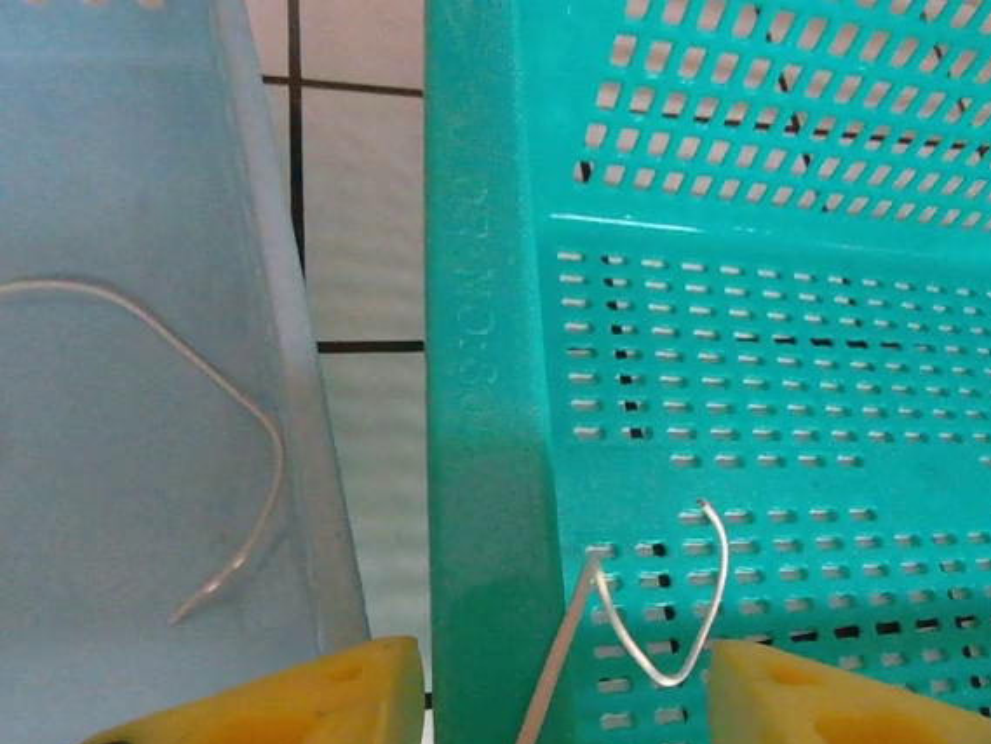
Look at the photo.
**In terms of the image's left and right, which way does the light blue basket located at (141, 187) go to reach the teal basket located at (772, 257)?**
Right.

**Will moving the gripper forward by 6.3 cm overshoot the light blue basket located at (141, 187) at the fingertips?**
No.

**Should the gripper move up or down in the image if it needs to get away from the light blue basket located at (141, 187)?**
Down.

